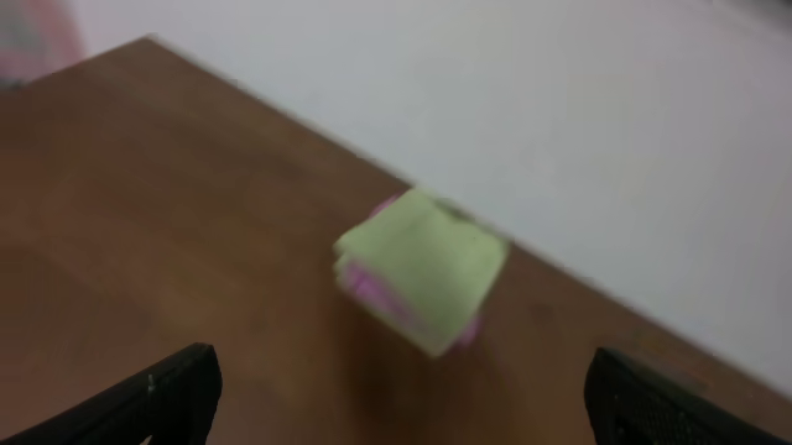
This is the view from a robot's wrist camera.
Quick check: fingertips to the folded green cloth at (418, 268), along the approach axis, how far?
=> Around 31.1 centimeters.
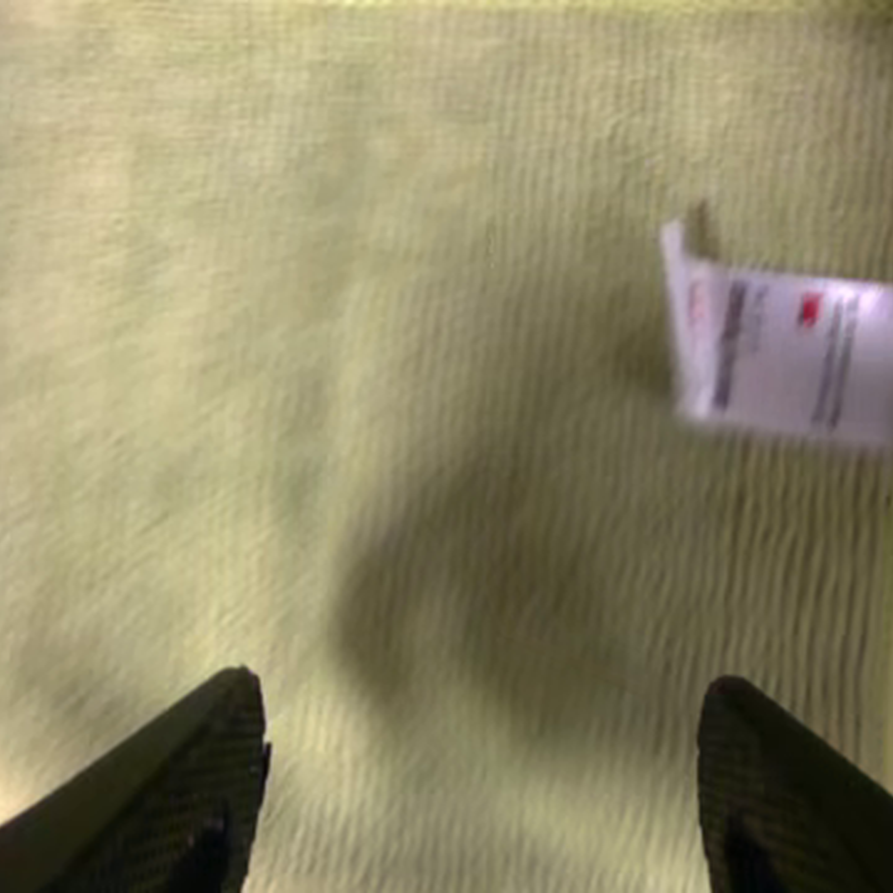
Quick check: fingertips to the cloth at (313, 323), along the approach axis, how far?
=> Around 4.4 centimeters.
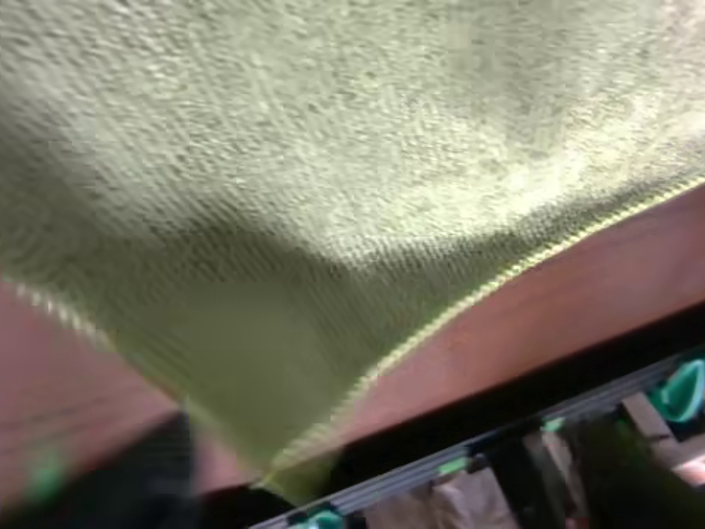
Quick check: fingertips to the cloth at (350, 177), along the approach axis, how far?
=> Around 2.8 centimeters.
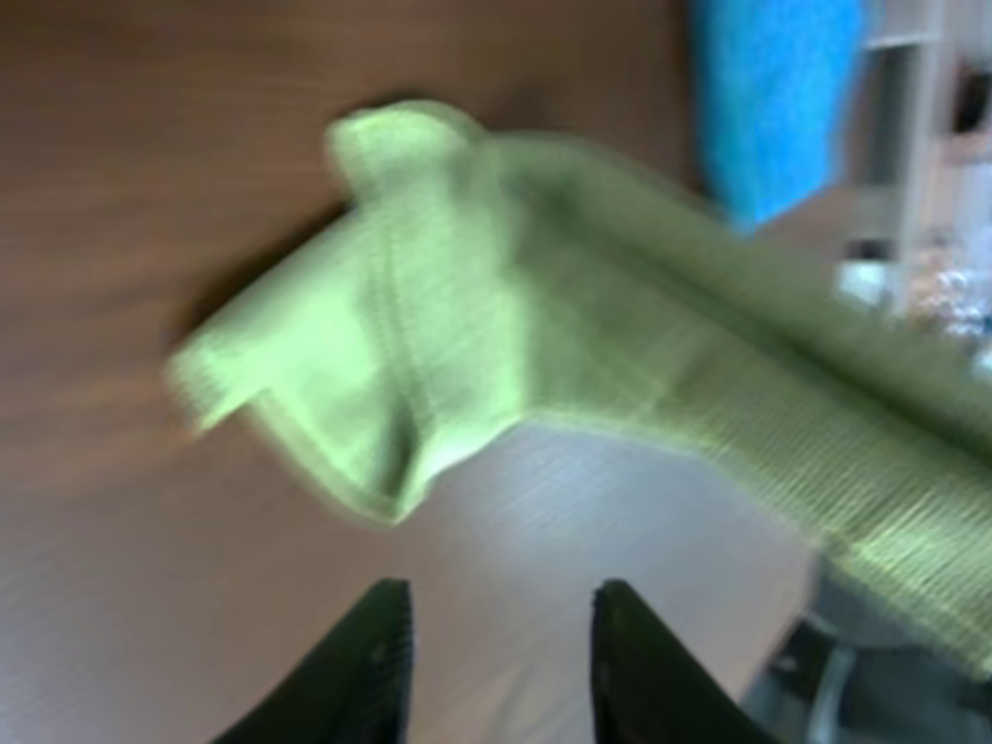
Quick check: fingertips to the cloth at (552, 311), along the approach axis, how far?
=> Around 16.7 centimeters.
